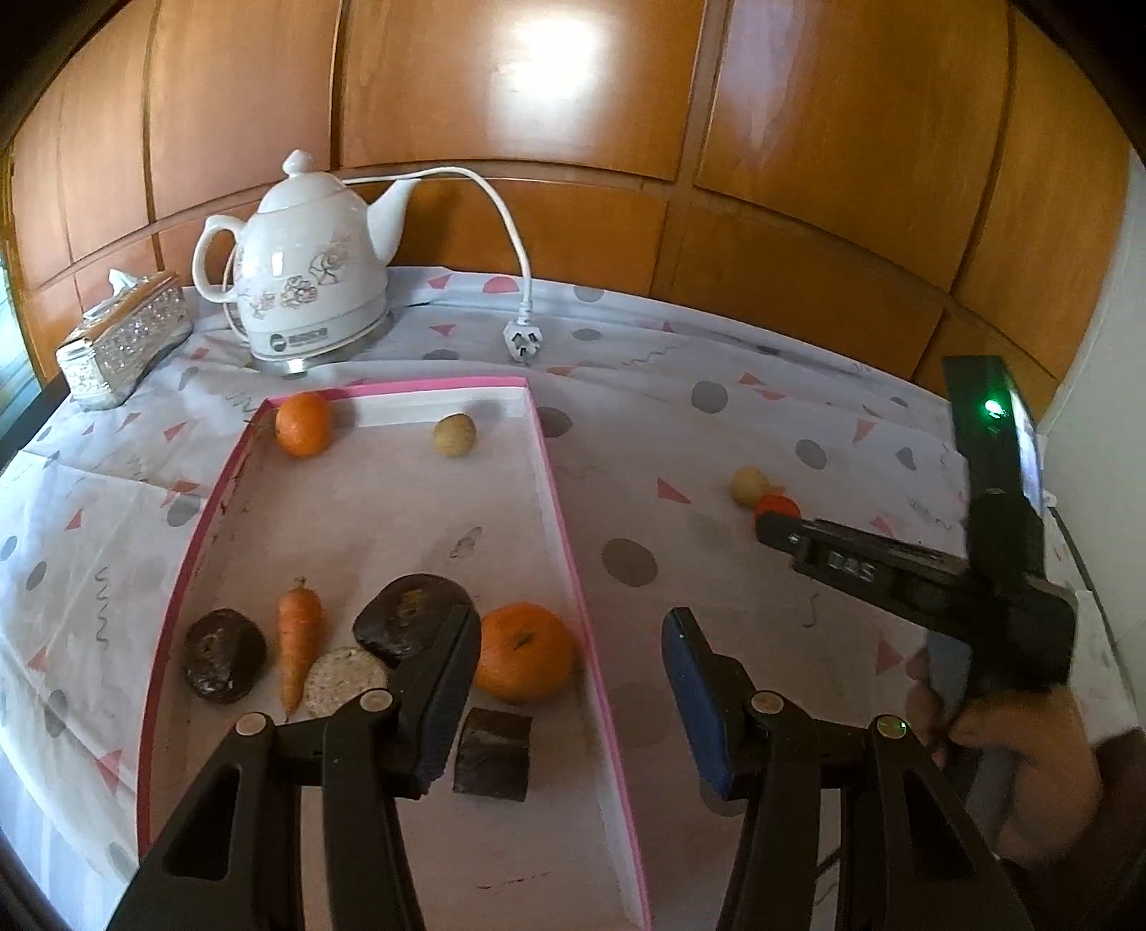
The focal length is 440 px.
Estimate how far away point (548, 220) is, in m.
0.392
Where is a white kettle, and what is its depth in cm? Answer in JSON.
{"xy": [309, 280], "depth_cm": 27.5}
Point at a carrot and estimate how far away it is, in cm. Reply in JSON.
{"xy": [297, 633], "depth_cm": 15.2}
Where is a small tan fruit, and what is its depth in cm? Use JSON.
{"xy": [454, 433], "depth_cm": 24.5}
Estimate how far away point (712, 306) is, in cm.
44.3
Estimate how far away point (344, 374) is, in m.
0.304
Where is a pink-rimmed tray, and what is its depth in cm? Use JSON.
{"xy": [394, 508], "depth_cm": 22.6}
